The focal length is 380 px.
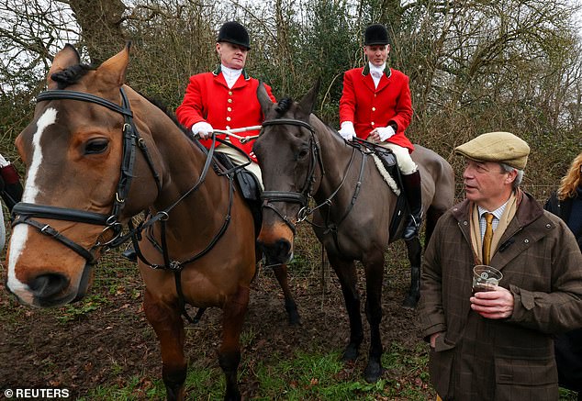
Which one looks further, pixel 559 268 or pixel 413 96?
pixel 413 96

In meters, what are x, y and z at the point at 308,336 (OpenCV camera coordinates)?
(0.19, 1.46, 4.03)

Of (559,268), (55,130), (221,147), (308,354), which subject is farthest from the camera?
(308,354)

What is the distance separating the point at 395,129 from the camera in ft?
12.7

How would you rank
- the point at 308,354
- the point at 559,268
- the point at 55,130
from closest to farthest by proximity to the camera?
1. the point at 55,130
2. the point at 559,268
3. the point at 308,354

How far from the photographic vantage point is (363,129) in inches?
163

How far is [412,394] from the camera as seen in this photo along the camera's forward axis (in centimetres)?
318

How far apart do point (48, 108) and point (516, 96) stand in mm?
9552

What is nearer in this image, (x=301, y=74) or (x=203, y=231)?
(x=203, y=231)

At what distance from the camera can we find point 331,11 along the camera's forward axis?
774 cm

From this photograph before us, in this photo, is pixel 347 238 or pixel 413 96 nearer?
pixel 347 238

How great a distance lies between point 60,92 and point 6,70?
711cm

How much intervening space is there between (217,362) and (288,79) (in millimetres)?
5544

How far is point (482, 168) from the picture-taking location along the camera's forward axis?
176 centimetres

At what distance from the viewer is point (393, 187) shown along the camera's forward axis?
141 inches

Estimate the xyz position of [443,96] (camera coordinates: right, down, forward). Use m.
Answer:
(3.11, -2.11, 7.64)

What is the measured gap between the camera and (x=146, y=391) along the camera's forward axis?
326 centimetres

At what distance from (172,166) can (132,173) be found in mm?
456

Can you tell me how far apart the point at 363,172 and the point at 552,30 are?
27.6 feet

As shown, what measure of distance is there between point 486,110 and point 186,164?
305 inches

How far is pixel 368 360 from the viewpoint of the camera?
3477mm

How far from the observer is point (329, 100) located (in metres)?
7.80

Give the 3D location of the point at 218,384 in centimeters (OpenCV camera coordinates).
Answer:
(-63, 160, 325)
